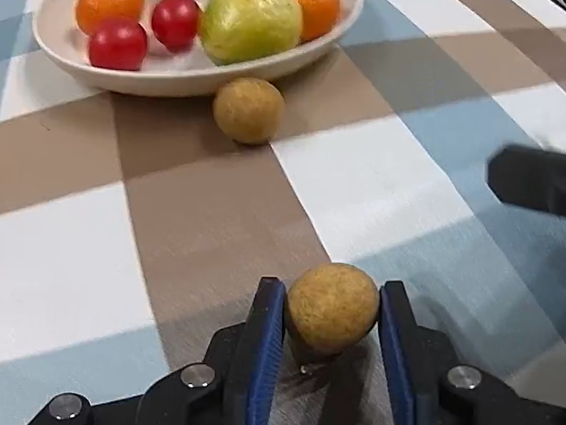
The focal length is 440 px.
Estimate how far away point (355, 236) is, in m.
0.165
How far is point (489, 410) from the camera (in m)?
0.068
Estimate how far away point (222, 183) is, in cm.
17.3
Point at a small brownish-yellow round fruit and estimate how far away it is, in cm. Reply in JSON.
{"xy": [249, 105], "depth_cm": 17.2}
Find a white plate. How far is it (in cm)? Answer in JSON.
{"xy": [190, 73], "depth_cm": 17.3}
